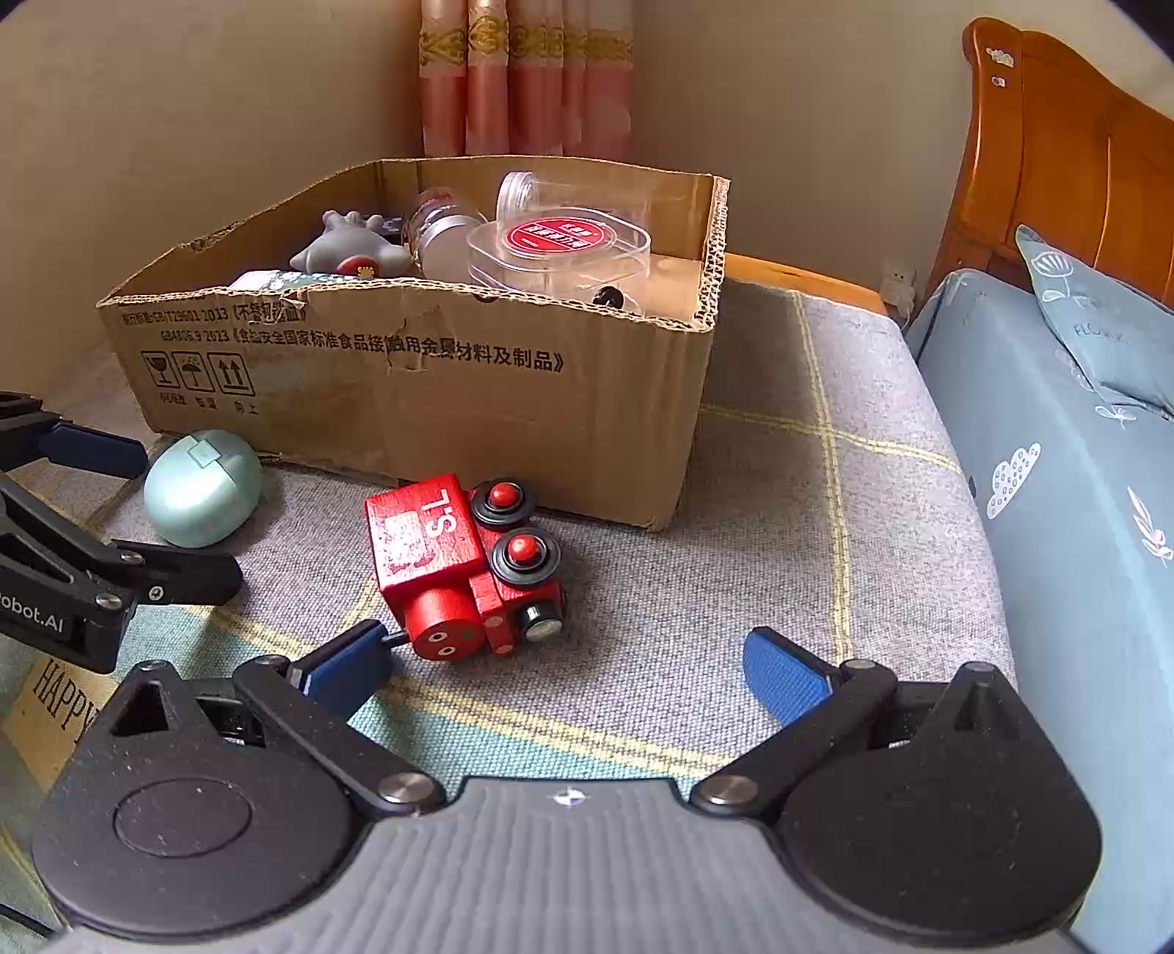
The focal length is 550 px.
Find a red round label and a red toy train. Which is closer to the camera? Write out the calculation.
Red round label: at (540, 236), depth ≈ 22.2 cm
Red toy train: at (467, 574), depth ≈ 14.0 cm
Compare the depths: 14.0 < 22.2
Answer: red toy train
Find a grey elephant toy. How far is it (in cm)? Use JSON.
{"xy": [352, 246], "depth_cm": 22.3}
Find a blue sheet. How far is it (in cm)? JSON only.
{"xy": [992, 376], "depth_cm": 65.4}
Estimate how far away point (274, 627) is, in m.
0.154
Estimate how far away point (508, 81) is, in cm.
51.2
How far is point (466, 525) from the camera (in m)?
0.147
